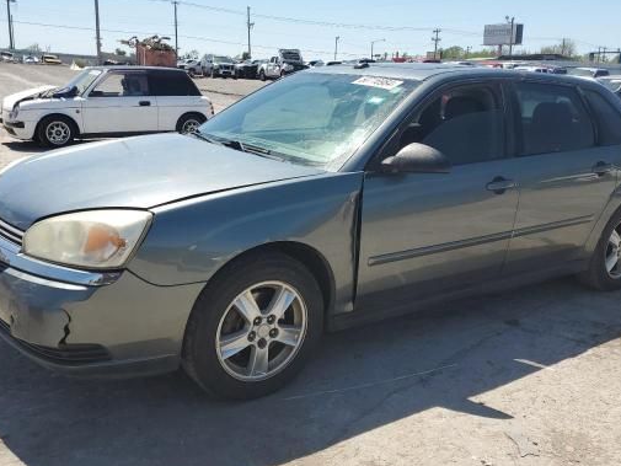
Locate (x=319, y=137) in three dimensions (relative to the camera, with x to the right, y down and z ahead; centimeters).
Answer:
(5, -55, 371)

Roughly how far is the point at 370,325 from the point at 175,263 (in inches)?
71.0

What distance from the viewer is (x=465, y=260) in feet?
13.0

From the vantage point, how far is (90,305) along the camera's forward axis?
2685 mm

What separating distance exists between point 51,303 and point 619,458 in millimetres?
2578

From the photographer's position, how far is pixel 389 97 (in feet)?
12.4

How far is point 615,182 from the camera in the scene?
475cm

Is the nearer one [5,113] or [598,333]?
[598,333]

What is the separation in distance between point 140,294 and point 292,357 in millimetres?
915

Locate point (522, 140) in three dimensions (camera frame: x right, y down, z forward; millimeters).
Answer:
(1374, -599, 4193)

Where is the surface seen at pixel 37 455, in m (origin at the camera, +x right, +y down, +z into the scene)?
(-1.15, 0.94, 2.74)

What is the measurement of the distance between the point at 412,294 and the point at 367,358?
0.46m

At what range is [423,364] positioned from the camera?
3.73 meters

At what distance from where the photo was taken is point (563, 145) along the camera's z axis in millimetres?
4470

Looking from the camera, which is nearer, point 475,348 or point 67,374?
point 67,374

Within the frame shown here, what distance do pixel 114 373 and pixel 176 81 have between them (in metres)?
11.2

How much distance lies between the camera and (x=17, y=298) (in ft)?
9.11

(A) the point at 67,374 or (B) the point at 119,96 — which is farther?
(B) the point at 119,96

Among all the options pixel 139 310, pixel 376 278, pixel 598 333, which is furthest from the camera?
pixel 598 333

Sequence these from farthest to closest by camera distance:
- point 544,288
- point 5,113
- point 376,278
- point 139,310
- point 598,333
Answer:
point 5,113, point 544,288, point 598,333, point 376,278, point 139,310

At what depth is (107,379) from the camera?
2.85 m

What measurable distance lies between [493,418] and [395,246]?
1025 mm

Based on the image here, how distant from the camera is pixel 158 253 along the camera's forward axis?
277cm
